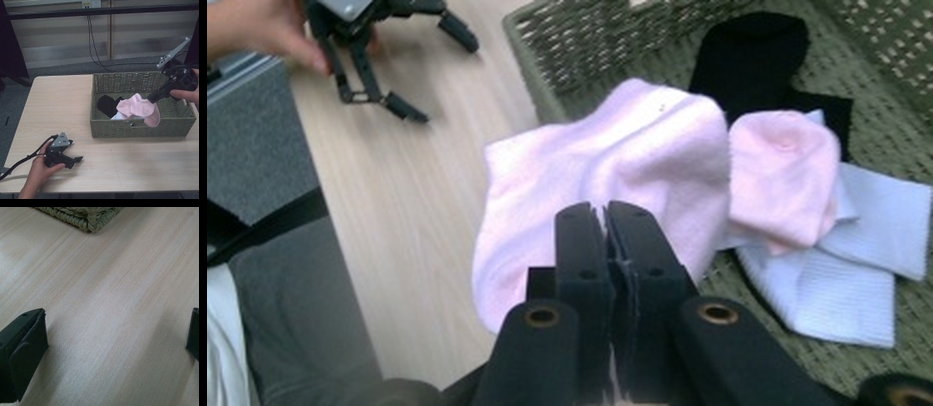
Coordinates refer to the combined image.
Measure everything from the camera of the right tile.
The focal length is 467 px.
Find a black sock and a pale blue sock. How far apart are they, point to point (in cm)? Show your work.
Black sock: pixel (760, 58), depth ≈ 36.1 cm
Pale blue sock: pixel (844, 278), depth ≈ 31.2 cm
Offset across the image ≈ 16.9 cm
Depth offset = 36.1 - 31.2 = 4.9 cm
Total distance = sqrt(offset across the image^2 + depth offset^2) = sqrt(16.9^2 + 4.9^2) = 17.6 cm
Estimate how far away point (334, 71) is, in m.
0.371
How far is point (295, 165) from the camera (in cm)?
129.4
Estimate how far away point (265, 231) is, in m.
0.615
